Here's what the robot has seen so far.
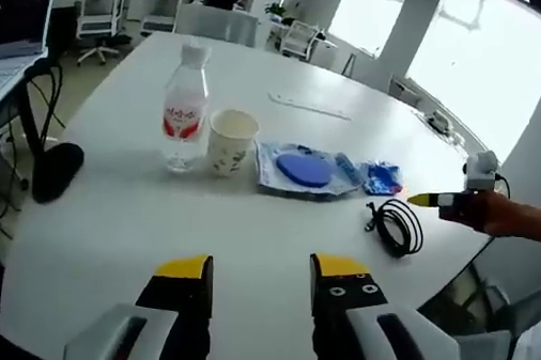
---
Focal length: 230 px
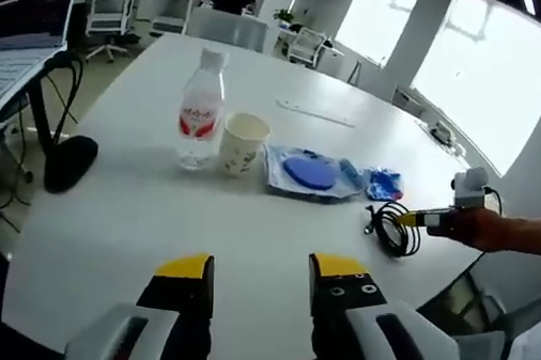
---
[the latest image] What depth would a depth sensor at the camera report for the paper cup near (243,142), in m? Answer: Approx. 0.294 metres
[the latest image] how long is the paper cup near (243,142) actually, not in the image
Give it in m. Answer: Approx. 0.095 metres
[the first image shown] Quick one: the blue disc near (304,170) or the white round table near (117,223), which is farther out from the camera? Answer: The blue disc
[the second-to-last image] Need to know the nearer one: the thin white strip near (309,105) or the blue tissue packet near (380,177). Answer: The blue tissue packet
